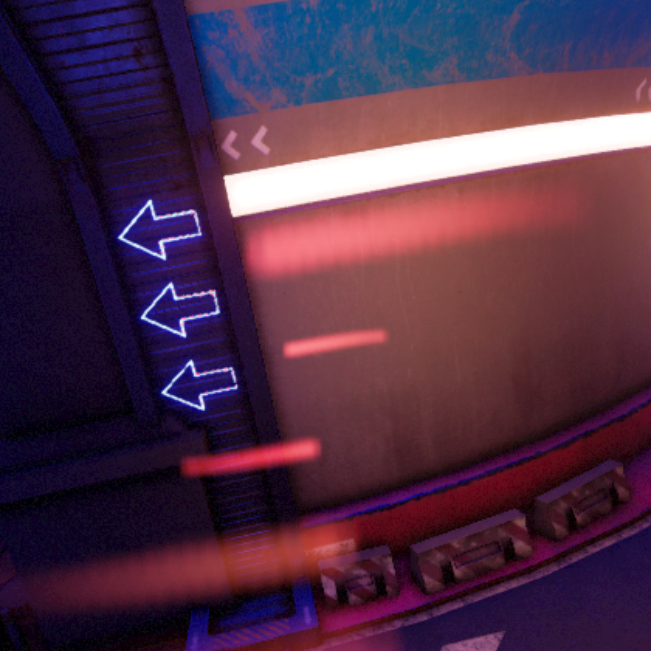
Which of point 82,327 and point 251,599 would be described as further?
point 251,599

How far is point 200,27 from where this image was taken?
772 centimetres

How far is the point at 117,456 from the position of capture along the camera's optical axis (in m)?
8.49

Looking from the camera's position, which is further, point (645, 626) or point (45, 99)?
point (645, 626)

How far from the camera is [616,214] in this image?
42.9ft

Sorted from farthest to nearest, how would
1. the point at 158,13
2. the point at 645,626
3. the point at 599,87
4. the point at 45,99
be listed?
the point at 599,87
the point at 645,626
the point at 45,99
the point at 158,13

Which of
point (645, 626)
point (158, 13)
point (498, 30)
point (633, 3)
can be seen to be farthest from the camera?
point (633, 3)

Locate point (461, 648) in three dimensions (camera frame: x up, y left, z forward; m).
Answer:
(-5.59, -2.34, 7.99)

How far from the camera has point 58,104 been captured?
755cm

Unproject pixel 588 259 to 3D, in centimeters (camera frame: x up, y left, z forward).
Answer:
(147, -628, 1264)

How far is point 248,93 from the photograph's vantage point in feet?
28.4

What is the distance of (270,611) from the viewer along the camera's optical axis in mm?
9281

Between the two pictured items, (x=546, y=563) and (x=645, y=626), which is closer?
(x=645, y=626)

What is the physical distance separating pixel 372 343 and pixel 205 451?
13.5ft

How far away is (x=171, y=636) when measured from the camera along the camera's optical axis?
9213 mm

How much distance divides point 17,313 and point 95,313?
4.34 ft

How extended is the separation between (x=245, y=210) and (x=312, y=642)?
8292 millimetres

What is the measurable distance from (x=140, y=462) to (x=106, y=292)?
3071 millimetres

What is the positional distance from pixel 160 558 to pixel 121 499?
4.80 ft

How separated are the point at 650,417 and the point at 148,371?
13014 mm

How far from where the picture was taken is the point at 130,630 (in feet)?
30.2

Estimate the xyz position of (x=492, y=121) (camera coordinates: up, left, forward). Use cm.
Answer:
(387, -321, 1054)

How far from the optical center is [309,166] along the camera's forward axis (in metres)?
10.0
